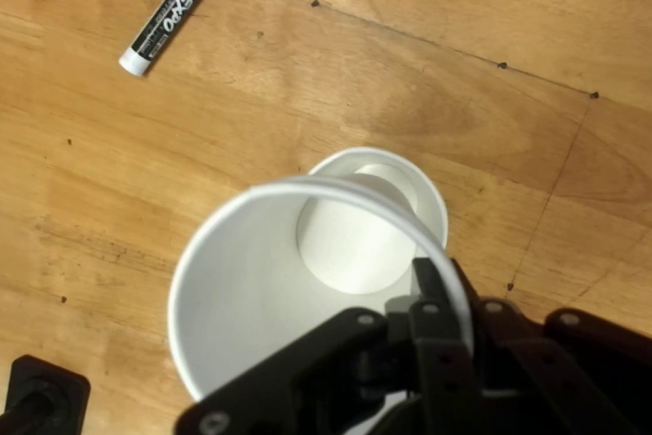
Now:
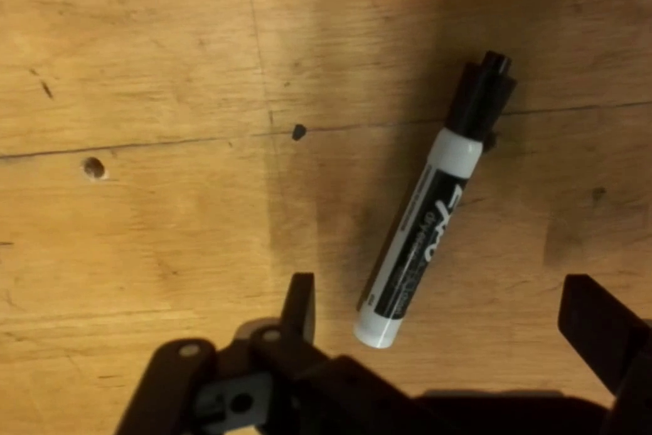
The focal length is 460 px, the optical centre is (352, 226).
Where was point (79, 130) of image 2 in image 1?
out of view
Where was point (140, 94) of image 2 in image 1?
out of view
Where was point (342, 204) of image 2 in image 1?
out of view
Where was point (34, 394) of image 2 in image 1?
out of view
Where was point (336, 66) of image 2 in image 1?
out of view
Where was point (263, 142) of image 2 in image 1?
out of view
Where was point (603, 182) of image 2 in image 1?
[263, 28]
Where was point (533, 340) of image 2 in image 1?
[213, 110]
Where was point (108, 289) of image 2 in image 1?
out of view
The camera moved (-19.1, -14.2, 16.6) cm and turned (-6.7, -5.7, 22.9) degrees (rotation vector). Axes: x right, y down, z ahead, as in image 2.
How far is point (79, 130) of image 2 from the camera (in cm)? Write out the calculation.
In image 1: out of view, so can't triangulate
Depth ≈ 18.8 cm
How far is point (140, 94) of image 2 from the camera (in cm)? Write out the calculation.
In image 1: out of view, so can't triangulate
Depth ≈ 18.0 cm
